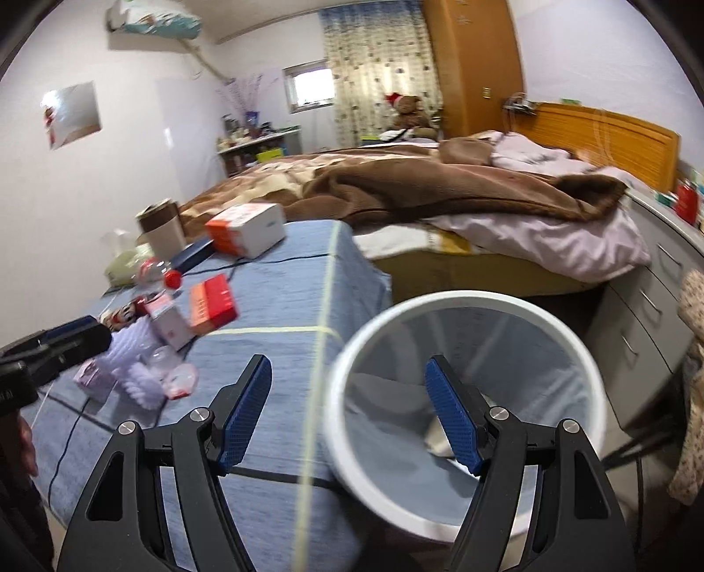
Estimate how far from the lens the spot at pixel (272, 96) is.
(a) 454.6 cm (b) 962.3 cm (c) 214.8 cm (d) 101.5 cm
c
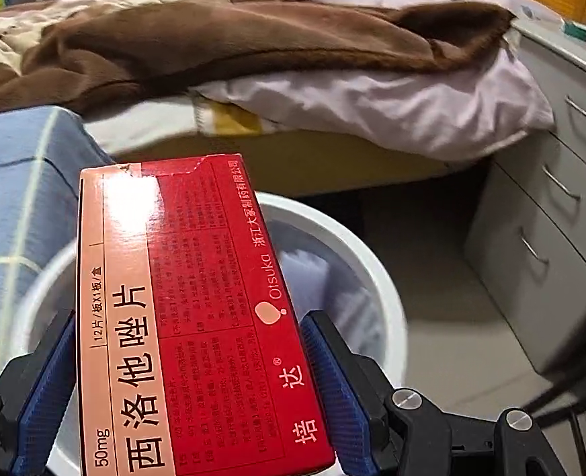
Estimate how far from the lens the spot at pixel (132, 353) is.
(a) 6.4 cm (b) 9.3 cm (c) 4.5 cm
b
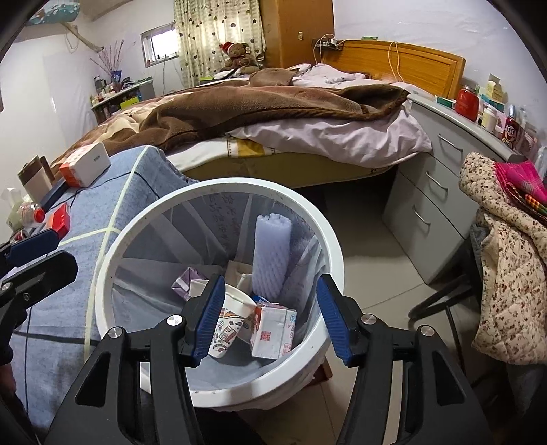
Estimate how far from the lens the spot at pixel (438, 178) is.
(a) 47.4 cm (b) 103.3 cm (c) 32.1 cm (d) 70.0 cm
a
